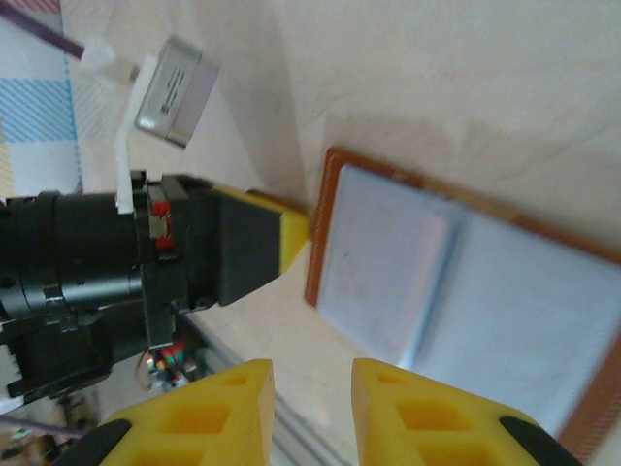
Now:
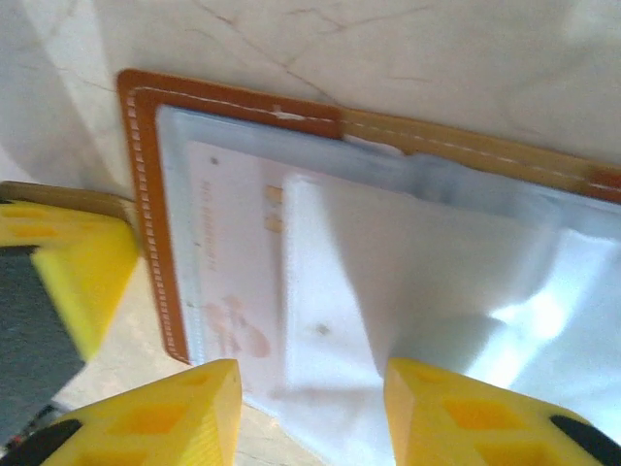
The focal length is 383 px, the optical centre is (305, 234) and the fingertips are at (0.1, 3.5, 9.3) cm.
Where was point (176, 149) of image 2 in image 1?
[344, 186]
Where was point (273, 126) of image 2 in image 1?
[392, 180]
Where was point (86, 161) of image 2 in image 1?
[296, 185]
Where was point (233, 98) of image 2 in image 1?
[377, 166]
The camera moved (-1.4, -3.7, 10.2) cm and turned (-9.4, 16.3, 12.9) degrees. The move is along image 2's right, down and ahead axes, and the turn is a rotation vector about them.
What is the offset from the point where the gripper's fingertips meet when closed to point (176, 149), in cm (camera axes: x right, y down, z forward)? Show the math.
Match in image 1: (344, 186)
Lens distortion: small
Corrected for the turn = (344, 186) rotated by (9.4, -16.3, -12.9) degrees = (214, 124)
Parallax in x = 214 - 176 = 38 px
Pixels from centre = 214 - 305 = -91 px
Depth = (focal length × move right - pixels from centre × move ahead) / parallax = (383 × (-1.4) - (-91) × 10.2) / 38 = (-536.2 - (-928.2)) / 38 = 392 / 38 = 10.3 cm
Right of the camera = (x - centre x) × depth / focal length = (176 - 305) × 10.3 / 383 = -3.5 cm
Down from the camera = (y - centre y) × depth / focal length = (149 - 234) × 10.3 / 383 = -2.3 cm
From the fingertips = (right, down, depth) - fingertips = (-3.5, -2.3, 10.3) - (0.1, 3.5, 9.3) = (-3.6, -5.8, 1.0) cm
Between the fingers? no
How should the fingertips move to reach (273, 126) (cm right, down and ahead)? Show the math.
Match in image 1: (392, 180)
Lens distortion: small
Corrected for the turn = (392, 180) rotated by (9.4, -16.3, -12.9) degrees = (262, 109)
Parallax in y = 109 - 126 = -17 px
Pixels from centre = 109 - 234 = -125 px
Depth = (focal length × move down - pixels from centre × move ahead) / parallax = (383 × (-3.7) - (-125) × 10.2) / (-17) = (-1417.1 - (-1275)) / (-17) = -142.1 / (-17) = 8.4 cm
Right of the camera = (x - centre x) × depth / focal length = (273 - 305) × 8.4 / 383 = -0.7 cm
Down from the camera = (y - centre y) × depth / focal length = (126 - 234) × 8.4 / 383 = -2.4 cm
From the fingertips = (right, down, depth) - fingertips = (-0.7, -2.4, 8.4) - (0.1, 3.5, 9.3) = (-0.8, -5.9, -0.9) cm
Between the fingers? no
